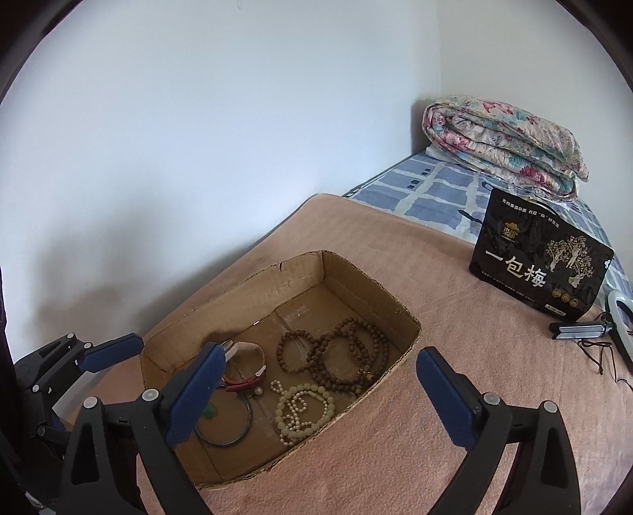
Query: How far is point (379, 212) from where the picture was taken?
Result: 482 millimeters
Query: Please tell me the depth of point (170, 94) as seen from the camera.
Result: 204 millimeters
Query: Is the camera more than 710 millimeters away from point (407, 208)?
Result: No
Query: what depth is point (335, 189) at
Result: 586 millimeters
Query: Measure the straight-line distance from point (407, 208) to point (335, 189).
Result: 186 millimeters
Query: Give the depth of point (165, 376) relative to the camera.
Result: 226 millimeters
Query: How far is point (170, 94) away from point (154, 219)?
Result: 175 millimeters
